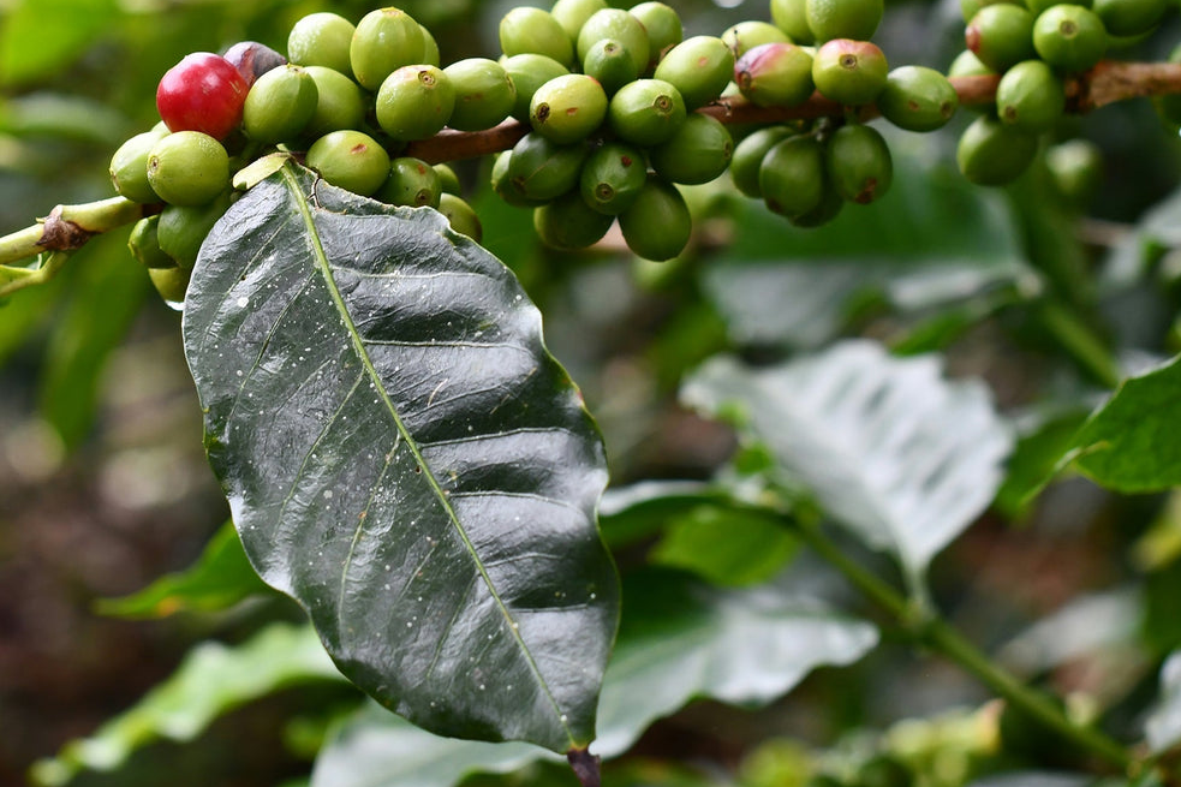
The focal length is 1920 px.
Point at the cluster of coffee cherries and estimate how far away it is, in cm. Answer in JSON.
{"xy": [300, 115], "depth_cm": 31.0}
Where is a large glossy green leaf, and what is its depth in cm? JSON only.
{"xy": [406, 460], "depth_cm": 29.6}
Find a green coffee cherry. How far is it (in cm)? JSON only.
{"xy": [657, 221], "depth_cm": 32.5}
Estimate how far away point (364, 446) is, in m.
0.297
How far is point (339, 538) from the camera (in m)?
0.293
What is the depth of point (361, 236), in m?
0.302
